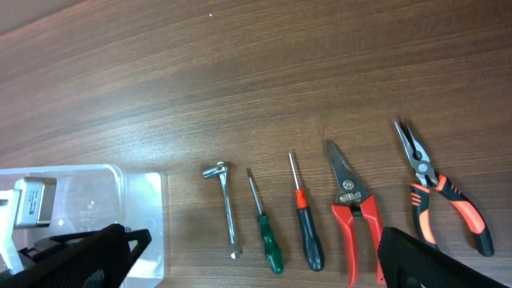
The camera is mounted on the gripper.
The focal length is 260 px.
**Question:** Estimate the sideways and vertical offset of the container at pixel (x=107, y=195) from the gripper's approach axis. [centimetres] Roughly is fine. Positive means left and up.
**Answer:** [24, -18]

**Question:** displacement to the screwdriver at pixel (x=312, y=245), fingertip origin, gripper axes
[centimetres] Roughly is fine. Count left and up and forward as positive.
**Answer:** [-7, -17, 16]

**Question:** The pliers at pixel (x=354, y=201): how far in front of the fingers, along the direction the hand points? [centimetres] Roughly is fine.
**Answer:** 18

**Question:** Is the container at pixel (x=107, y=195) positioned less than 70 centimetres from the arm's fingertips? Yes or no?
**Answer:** Yes.

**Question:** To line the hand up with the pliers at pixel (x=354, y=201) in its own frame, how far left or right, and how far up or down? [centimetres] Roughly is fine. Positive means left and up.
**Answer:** [-12, -12]

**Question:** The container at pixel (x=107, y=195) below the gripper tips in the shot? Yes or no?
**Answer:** No.

